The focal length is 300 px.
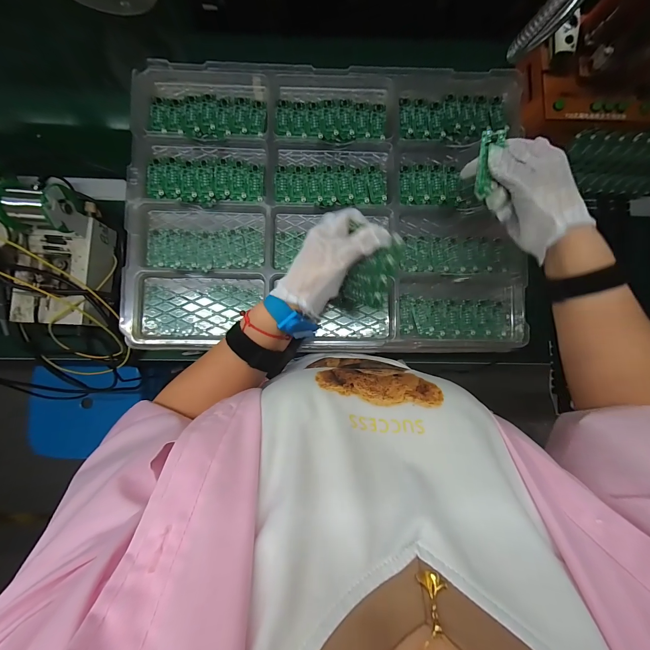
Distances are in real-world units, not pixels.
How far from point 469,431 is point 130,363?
564 mm

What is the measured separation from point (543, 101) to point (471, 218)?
346 millimetres

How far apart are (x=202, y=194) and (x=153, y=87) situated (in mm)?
177

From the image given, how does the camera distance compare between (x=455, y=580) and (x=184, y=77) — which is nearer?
(x=455, y=580)

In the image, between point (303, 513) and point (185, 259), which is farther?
point (185, 259)

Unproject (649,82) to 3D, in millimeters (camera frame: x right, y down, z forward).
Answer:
(600, -449, 549)

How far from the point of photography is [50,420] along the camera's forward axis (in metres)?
0.830

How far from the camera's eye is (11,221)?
46.2 cm

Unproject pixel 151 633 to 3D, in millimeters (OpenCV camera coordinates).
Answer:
(-65, 116, 111)

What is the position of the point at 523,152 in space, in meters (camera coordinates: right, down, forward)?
(0.199, -0.173, 0.296)

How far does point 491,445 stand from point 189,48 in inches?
38.40

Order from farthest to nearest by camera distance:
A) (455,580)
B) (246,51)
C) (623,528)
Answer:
(246,51) → (623,528) → (455,580)

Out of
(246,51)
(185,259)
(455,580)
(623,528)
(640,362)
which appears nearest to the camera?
(455,580)

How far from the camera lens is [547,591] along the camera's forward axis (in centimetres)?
13.5

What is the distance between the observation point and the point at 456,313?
0.438m

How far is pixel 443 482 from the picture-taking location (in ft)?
0.580

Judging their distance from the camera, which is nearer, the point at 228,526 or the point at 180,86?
the point at 228,526

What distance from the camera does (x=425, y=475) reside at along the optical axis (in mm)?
180

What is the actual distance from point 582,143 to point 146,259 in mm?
702

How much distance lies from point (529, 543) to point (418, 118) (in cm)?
50.6

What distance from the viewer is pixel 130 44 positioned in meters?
0.697

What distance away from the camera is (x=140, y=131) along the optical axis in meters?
0.416

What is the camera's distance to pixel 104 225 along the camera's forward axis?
1.728 ft
